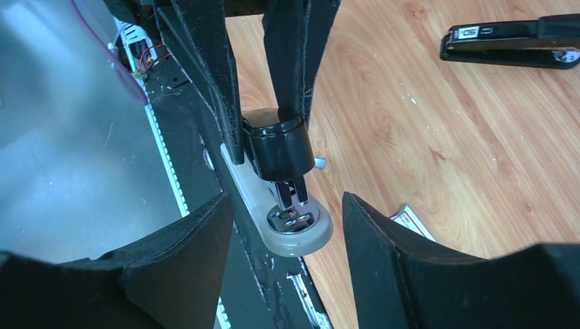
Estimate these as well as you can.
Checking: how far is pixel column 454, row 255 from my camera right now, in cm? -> ~6.9 centimetres
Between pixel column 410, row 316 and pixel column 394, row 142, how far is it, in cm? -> ~32.8 centimetres
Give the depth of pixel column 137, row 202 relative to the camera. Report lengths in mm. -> ~421 millimetres
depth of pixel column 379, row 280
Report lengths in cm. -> ~8.2 centimetres
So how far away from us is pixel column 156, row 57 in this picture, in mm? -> ~446 millimetres
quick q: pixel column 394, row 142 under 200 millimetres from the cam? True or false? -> False
